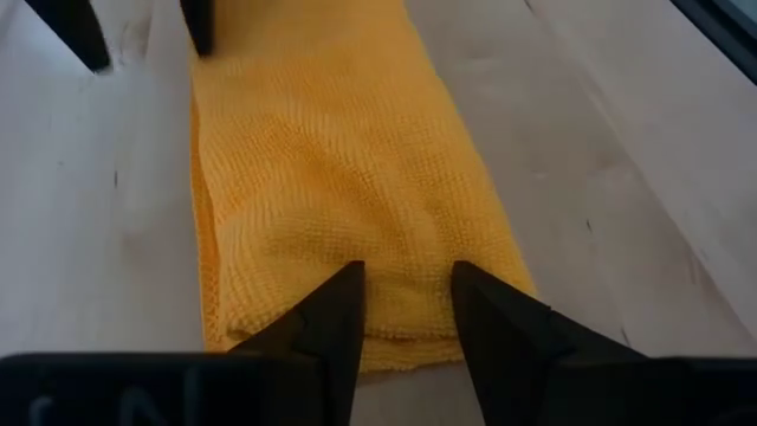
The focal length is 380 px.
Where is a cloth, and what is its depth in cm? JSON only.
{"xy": [332, 201], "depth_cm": 11.7}
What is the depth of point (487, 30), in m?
0.163
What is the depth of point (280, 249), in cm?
10.9
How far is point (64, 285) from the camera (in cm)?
12.8
